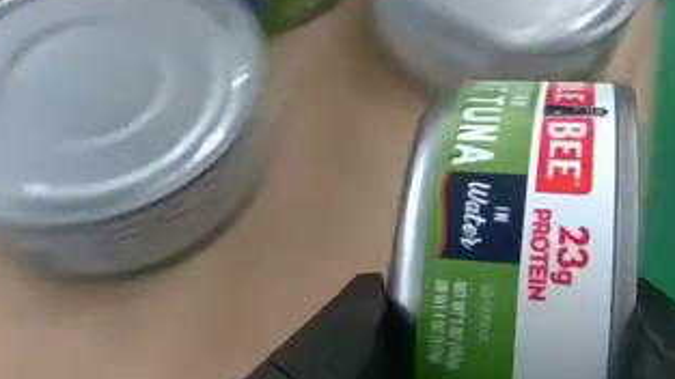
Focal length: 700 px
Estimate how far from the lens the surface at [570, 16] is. The depth is 19.5 centimeters.
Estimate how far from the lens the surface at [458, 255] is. The depth is 9.1 centimeters.
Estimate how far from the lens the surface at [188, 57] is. The depth is 18.2 centimeters.
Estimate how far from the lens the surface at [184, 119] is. The depth is 17.4 centimeters.
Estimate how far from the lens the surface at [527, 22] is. The depth is 19.2 centimeters.
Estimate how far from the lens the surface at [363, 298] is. The depth is 9.5 centimeters.
